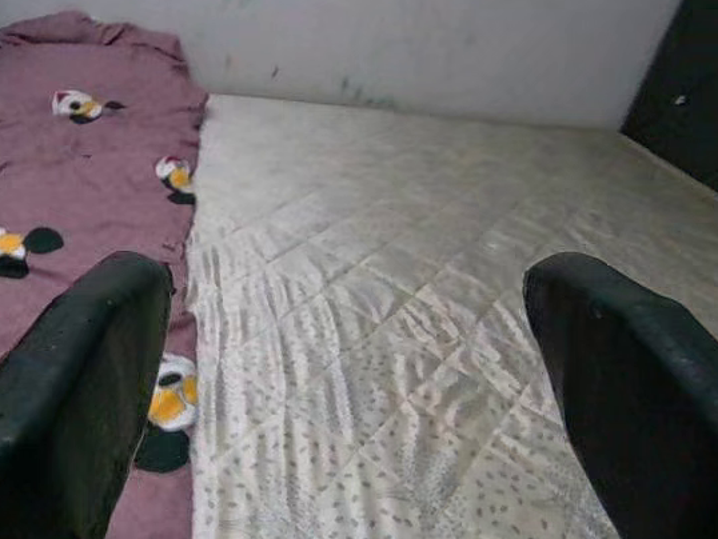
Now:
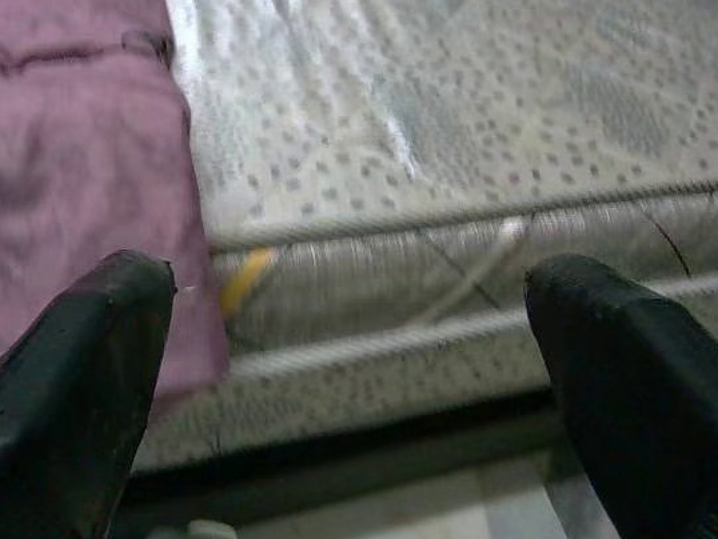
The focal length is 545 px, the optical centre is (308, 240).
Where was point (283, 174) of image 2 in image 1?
out of view
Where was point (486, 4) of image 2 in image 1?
[477, 490]
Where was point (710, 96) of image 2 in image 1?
out of view
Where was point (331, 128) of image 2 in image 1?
out of view
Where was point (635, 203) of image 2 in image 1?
out of view
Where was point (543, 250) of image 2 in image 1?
out of view
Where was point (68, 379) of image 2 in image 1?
on the gripper
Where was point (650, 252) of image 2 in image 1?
out of view
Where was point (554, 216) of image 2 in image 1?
out of view
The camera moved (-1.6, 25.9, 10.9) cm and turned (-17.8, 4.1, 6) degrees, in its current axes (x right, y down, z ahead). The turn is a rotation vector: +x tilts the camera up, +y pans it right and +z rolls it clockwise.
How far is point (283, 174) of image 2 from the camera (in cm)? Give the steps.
Match in image 1: out of view, so can't triangulate
Depth ≈ 30.8 cm
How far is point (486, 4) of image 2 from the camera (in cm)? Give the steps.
Match in image 1: (477, 490)
Lens distortion: small
Corrected for the turn = (477, 490) rotated by (17.8, -4.1, -6) degrees = (438, 288)
Shift in y = 288 − 4 = 284 px
Pixels from centre = 288 − 240 = 48 px
Depth = (focal length × move down − pixels from centre × move ahead) / shift = (545 × 25.9 − 48 × 10.9) / 284 = (14115.5 − 523.2) / 284 = 13592.3 / 284 = 47.9 cm
